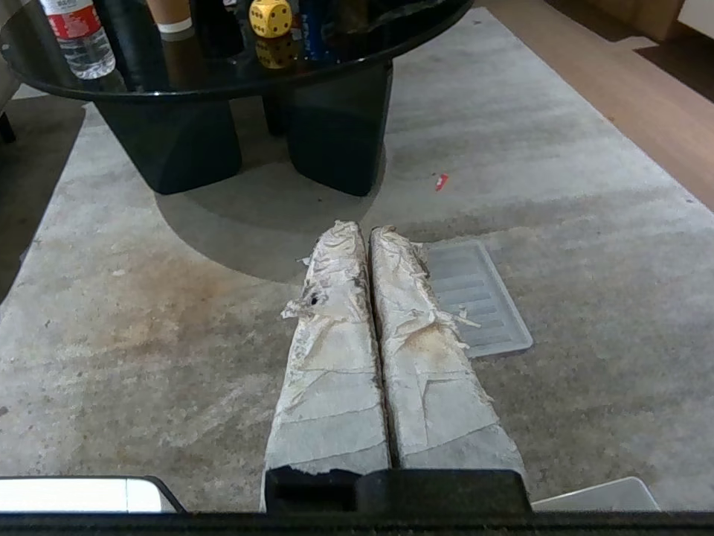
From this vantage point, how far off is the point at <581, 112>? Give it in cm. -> I'd estimate 138.1 centimetres.
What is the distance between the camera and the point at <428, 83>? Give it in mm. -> Looks like 1538 millimetres.
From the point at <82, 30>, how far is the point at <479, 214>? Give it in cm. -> ~82.4 centimetres
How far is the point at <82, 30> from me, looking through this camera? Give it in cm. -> It's roughly 64.0 centimetres from the lens.
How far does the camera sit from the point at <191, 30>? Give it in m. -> Estimated at 0.813 metres.
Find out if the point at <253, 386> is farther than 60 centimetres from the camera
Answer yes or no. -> yes
